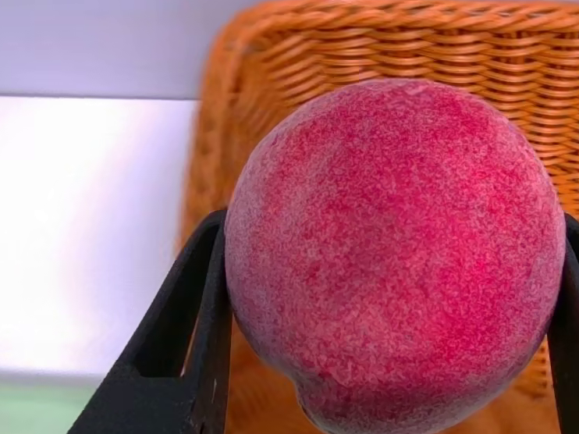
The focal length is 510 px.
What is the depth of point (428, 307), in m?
0.083
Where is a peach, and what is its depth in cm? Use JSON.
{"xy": [394, 226], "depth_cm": 8.5}
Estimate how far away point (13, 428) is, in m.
0.251
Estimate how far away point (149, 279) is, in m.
0.277
